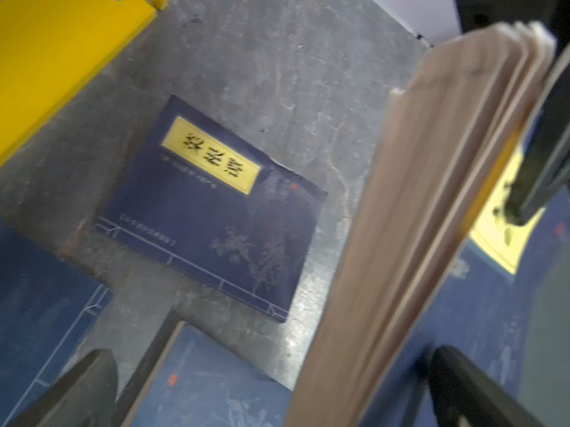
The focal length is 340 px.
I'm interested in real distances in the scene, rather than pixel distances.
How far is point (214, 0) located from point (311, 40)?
136 millimetres

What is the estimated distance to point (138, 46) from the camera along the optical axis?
344mm

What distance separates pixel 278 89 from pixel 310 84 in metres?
0.049

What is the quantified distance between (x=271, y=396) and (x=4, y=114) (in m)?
0.319

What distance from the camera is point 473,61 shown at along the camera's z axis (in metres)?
0.067

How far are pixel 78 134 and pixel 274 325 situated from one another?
0.814 ft

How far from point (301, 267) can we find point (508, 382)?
226 mm

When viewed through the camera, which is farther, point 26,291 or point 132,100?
point 132,100

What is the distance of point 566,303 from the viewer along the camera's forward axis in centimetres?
49.4

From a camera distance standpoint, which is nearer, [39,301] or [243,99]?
[39,301]

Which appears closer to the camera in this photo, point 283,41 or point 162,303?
point 162,303

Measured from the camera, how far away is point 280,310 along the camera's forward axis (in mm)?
332

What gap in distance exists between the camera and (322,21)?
0.466 meters

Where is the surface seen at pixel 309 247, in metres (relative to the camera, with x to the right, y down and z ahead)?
(0.024, 0.032, 0.368)

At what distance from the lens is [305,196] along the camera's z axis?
0.370m

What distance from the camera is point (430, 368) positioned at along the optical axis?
4.00 inches

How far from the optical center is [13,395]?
0.231m

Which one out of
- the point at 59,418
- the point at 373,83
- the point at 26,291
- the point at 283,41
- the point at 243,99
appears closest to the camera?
the point at 59,418

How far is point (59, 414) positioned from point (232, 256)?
250 mm

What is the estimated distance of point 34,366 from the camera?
0.785ft

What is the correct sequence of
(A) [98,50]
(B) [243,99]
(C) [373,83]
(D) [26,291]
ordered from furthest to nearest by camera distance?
(C) [373,83]
(B) [243,99]
(A) [98,50]
(D) [26,291]

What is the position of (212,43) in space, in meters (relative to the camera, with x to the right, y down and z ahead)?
(-0.087, -0.190, 0.382)

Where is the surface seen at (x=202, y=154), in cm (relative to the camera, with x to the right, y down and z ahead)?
(-8.0, -5.5, 32.0)
